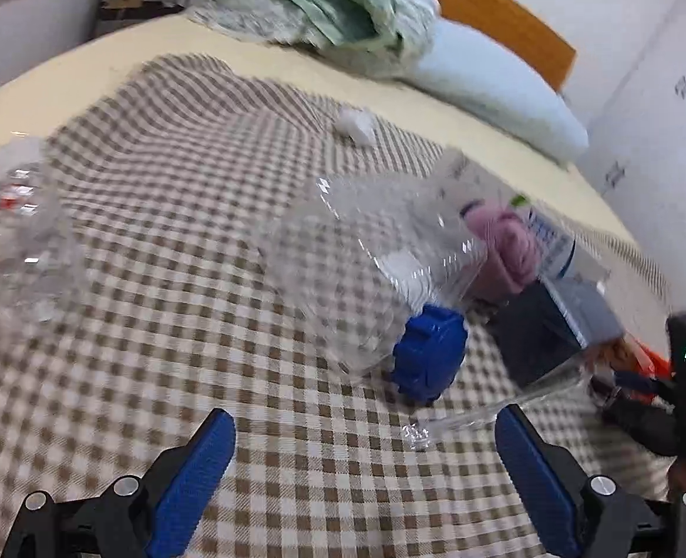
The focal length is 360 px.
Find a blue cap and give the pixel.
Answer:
[429, 354]

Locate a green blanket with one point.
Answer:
(333, 2)

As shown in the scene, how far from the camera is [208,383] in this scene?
15.2cm

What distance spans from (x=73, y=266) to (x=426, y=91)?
3.497 ft

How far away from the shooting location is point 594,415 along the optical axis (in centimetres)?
24.2

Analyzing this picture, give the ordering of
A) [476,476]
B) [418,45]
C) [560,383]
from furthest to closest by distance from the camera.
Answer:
[418,45] > [560,383] > [476,476]

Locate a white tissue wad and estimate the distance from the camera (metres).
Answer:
(356, 123), 0.414 metres

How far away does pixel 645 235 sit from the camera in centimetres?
134.0

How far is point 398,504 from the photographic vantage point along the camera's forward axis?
5.58 inches

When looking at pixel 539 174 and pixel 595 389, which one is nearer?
pixel 595 389

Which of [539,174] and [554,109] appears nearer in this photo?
[539,174]

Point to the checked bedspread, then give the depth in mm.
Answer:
(251, 508), 121 mm

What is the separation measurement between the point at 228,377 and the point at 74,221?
141 millimetres

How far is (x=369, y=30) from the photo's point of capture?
0.702m

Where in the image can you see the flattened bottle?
(491, 411)

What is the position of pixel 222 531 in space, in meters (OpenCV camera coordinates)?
(-0.048, 0.095, 0.110)

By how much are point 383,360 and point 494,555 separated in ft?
0.408

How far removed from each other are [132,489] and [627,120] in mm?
2436

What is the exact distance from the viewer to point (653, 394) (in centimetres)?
23.9

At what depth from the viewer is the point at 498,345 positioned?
0.809 ft

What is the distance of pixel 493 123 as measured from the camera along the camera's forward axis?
1048 millimetres

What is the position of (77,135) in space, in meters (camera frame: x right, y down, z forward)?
(-0.201, -0.114, 0.204)

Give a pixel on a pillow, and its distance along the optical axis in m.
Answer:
[497, 90], 0.968 m
